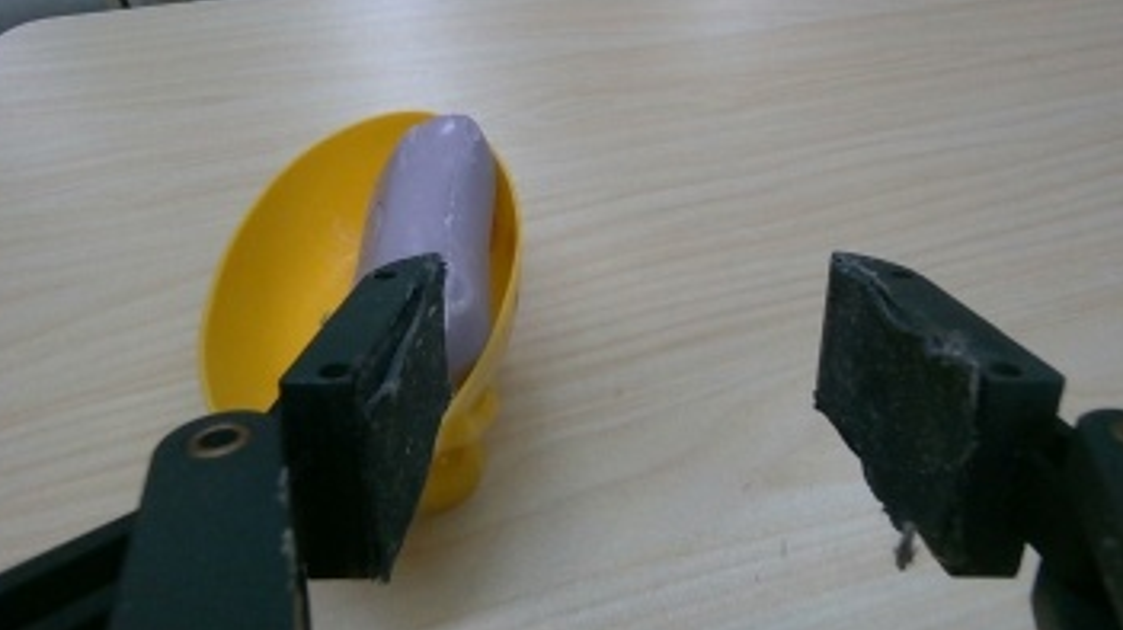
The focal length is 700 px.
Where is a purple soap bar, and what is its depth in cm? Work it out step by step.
Location: (430, 212)
Endpoints: (363, 244), (488, 250)
Span in pixels = √((488 - 363)² + (250 - 244)²) = 125 px
Actual span ≈ 3.0 cm
Depth = focal length · actual span / span in pixels = 700 · 3.0 / 125 = 16.8 cm
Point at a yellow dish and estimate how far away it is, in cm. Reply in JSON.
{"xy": [289, 263], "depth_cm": 19.2}
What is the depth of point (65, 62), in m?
0.339
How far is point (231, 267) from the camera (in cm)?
17.6
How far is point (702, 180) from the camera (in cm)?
28.5
